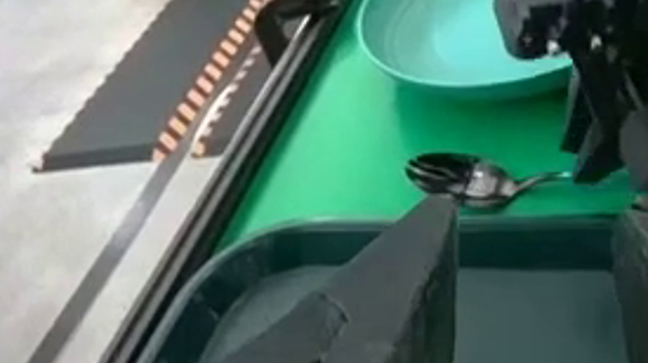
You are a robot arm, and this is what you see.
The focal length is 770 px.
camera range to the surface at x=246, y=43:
247 centimetres
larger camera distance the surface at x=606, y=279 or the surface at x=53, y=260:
The surface at x=53, y=260
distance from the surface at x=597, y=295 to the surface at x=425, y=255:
32 centimetres
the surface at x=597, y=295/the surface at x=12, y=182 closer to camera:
The surface at x=597, y=295
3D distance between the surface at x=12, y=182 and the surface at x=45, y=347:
74 centimetres
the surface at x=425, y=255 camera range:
8 centimetres
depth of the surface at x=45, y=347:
186 centimetres
